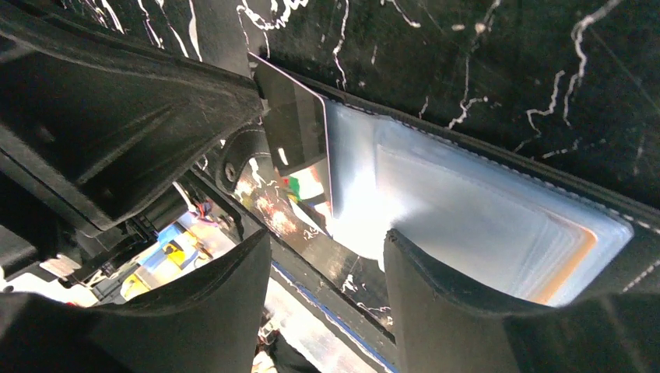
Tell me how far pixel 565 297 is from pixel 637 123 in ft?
0.18

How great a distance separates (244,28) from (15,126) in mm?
86

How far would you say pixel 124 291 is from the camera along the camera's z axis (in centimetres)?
72.9

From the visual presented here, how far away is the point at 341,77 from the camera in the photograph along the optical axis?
12.2 cm

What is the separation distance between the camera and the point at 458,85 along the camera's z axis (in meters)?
0.09

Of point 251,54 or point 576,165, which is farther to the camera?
point 251,54

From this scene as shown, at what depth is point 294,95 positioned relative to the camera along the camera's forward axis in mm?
139

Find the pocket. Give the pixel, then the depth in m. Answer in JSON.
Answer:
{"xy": [482, 210], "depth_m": 0.103}

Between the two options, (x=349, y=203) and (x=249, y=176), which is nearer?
(x=349, y=203)

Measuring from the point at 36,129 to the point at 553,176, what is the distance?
150 millimetres

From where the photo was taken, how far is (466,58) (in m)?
0.09

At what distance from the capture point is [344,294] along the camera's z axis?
30.2 centimetres

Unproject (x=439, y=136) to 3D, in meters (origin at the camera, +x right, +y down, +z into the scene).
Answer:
(0.035, -0.017, 0.108)

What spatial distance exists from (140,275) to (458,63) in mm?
840

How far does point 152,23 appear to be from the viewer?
196mm

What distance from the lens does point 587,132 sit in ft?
0.26

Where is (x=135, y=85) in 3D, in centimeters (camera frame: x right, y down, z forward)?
(-6.7, -3.6, 11.4)

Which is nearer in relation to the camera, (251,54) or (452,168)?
(452,168)
